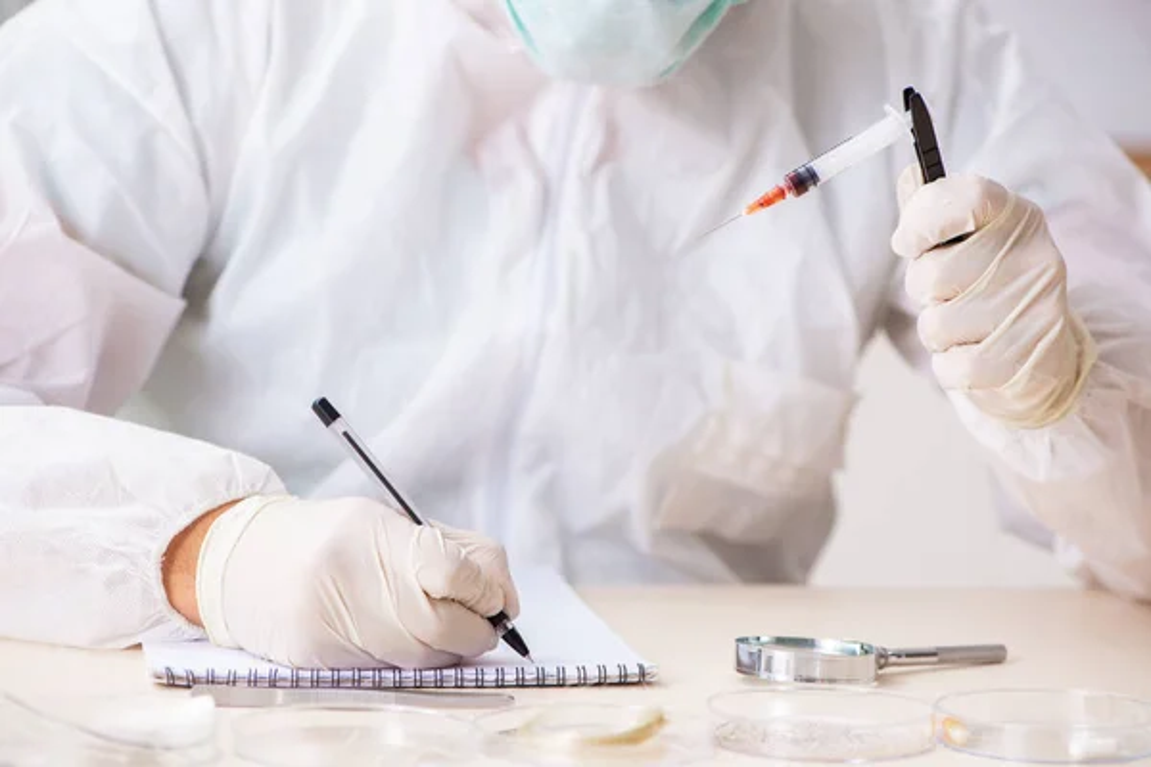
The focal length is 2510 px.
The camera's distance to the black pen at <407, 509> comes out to 111 centimetres.
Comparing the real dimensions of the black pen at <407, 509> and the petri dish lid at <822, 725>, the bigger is the black pen.
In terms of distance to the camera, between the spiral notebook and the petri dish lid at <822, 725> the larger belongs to the spiral notebook.
